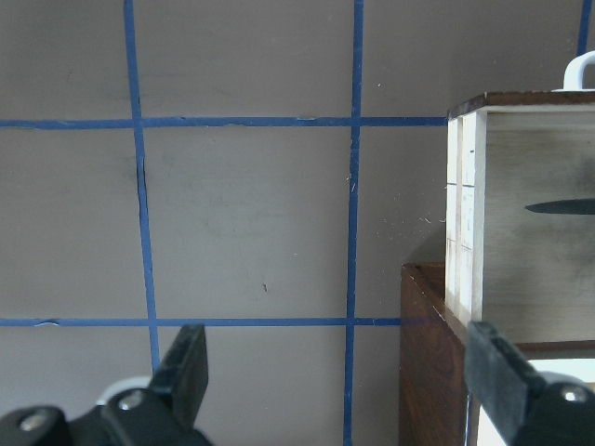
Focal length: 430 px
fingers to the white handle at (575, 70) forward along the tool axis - 20.5 cm.
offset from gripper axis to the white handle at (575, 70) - Right 19.1 cm and up 11.7 cm.
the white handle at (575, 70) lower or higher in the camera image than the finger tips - Higher.
